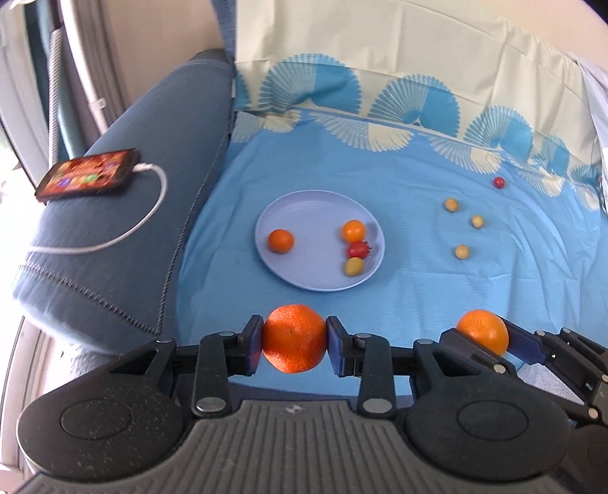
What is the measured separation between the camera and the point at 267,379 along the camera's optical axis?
0.31 m

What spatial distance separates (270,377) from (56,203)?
1.116 ft

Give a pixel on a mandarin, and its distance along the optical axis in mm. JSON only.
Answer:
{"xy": [295, 338], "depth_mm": 130}

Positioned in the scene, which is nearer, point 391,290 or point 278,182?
point 391,290

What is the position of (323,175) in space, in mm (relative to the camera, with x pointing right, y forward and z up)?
(52, 530, 152)

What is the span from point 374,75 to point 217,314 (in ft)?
2.06

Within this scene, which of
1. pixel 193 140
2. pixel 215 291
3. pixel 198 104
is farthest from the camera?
pixel 198 104

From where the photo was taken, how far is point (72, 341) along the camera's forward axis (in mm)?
224

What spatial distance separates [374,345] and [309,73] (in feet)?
2.16

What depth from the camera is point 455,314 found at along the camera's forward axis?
1.211 ft

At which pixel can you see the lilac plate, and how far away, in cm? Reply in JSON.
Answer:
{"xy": [289, 205], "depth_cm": 46.1}

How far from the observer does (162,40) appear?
0.63 metres

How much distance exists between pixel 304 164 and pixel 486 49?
2.004 ft

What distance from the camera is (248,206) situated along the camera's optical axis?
1.548ft

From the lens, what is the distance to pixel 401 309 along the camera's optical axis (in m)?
0.37

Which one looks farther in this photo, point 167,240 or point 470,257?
point 470,257

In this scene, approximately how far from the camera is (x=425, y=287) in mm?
396

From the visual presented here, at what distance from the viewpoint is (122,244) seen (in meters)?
0.26

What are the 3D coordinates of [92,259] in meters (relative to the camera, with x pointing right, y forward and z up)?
(-0.201, 0.227, -0.005)
